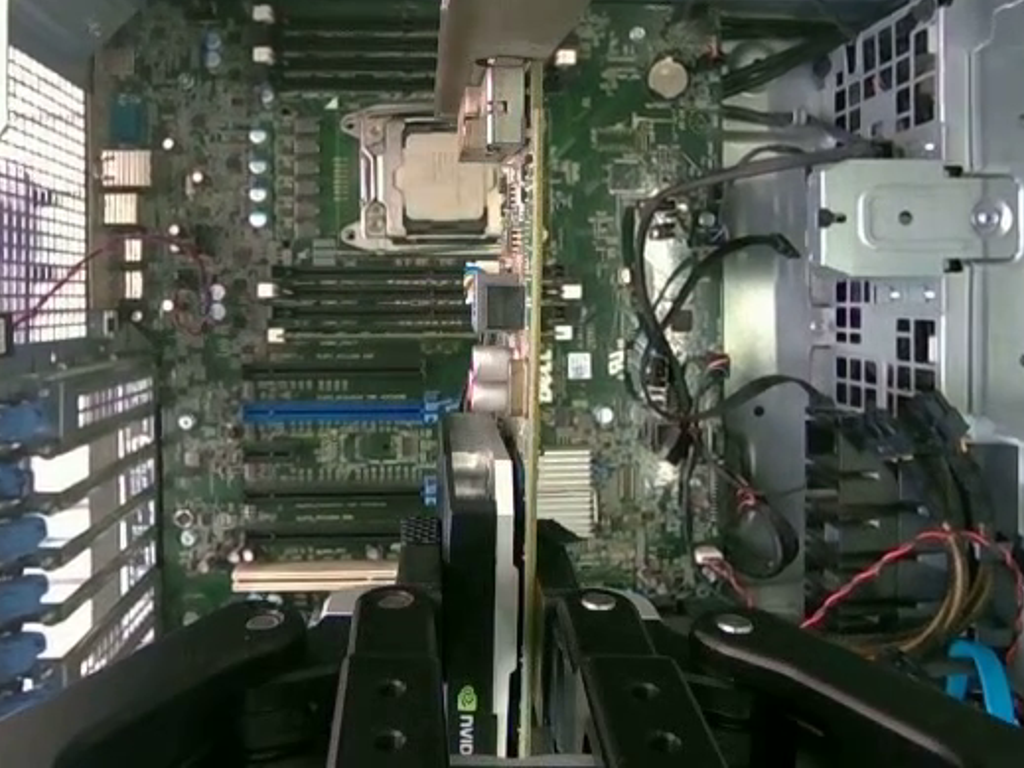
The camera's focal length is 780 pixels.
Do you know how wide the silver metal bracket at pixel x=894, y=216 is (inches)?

It measures about 1.9in.

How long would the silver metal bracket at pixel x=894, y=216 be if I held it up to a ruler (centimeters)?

I make the silver metal bracket at pixel x=894, y=216 about 8.9cm.

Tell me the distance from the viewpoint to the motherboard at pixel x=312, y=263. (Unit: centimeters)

Estimated at 39.0cm.

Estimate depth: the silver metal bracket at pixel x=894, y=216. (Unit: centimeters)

I'd estimate 31.8cm.

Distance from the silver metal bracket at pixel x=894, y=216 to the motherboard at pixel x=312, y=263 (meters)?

My estimate is 0.263m.

